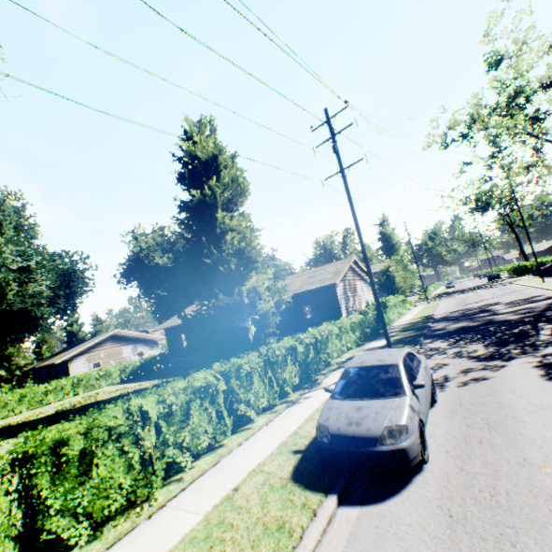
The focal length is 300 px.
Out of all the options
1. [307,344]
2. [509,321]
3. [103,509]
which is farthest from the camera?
[509,321]

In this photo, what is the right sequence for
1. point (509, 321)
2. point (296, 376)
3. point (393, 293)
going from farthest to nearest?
point (393, 293)
point (509, 321)
point (296, 376)

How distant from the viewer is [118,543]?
4.82 metres

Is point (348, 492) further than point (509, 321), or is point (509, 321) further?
point (509, 321)

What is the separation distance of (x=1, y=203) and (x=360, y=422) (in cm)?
5011

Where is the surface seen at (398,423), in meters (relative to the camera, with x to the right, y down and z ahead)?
(2.12, 2.57, 5.19)

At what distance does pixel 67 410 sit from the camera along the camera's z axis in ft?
66.4

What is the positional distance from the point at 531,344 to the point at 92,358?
123 ft

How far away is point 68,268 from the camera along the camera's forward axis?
36.7 m

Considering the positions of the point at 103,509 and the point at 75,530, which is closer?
the point at 75,530

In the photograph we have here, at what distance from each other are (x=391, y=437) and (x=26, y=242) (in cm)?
4442

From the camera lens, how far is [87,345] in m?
32.2

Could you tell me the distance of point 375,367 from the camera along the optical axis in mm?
6922

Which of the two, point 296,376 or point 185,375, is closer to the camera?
point 296,376

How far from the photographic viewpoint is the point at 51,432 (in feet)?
17.0

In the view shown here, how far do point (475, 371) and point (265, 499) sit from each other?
26.7 feet

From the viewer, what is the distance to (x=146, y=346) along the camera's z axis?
37475 millimetres

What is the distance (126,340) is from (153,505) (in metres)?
34.2

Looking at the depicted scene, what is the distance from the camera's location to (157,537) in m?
4.75

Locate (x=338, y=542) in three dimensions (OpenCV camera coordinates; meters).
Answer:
(0.85, 3.65, 4.04)

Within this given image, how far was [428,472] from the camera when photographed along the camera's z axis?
202 inches

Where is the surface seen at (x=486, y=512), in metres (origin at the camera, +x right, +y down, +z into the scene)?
(2.81, 3.17, 4.02)

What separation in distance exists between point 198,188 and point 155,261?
2519 cm
